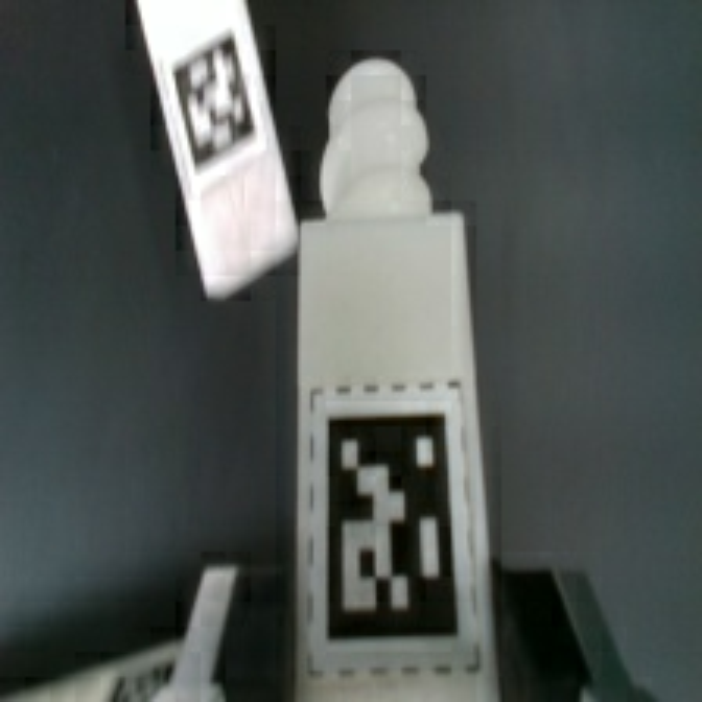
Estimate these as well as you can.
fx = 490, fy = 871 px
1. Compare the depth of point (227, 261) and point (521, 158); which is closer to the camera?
Point (227, 261)
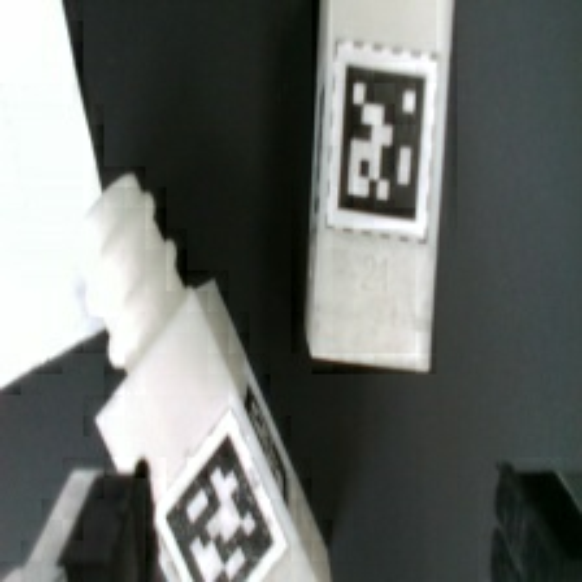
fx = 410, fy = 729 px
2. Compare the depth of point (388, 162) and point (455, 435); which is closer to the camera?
Point (388, 162)
